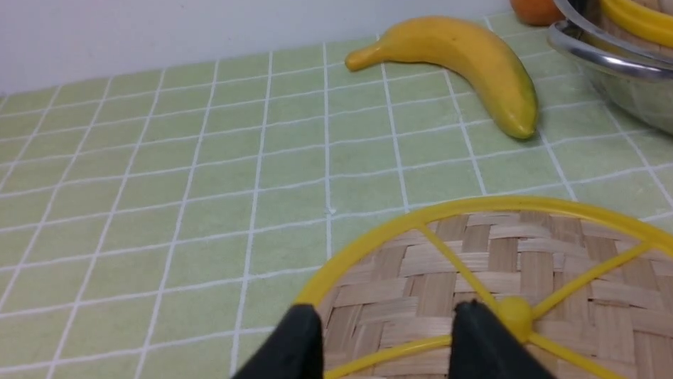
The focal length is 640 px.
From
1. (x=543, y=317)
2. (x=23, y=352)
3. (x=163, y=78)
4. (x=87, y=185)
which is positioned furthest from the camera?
(x=163, y=78)

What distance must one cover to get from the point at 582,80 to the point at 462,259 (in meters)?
0.210

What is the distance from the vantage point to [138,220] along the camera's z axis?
396 mm

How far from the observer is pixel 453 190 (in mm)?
372

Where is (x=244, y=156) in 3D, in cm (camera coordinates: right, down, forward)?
(-6.1, -2.2, 43.2)

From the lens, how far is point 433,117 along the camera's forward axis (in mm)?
434

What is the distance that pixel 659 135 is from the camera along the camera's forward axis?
1.253ft

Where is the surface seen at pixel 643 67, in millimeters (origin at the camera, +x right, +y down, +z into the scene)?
(162, -64, 333)

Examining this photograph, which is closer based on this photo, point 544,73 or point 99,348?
point 99,348

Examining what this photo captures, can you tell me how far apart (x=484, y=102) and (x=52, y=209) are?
28.7 centimetres

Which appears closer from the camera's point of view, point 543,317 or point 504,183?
point 543,317

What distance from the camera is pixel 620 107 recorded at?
386 millimetres

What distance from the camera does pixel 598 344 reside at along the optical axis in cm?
24.7

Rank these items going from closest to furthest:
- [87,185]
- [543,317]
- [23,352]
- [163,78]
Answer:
[543,317], [23,352], [87,185], [163,78]

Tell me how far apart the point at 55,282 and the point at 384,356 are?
0.201m

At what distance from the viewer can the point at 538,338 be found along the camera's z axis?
25.4cm

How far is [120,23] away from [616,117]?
0.383m

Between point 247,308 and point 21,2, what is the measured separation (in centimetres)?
33.6

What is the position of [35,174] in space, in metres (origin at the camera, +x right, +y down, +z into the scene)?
(-0.204, -0.010, 0.451)

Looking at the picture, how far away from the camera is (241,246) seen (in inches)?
14.31

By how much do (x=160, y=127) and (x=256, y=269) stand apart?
0.178m

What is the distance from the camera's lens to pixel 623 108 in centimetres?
38.4

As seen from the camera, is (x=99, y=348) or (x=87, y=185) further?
(x=87, y=185)
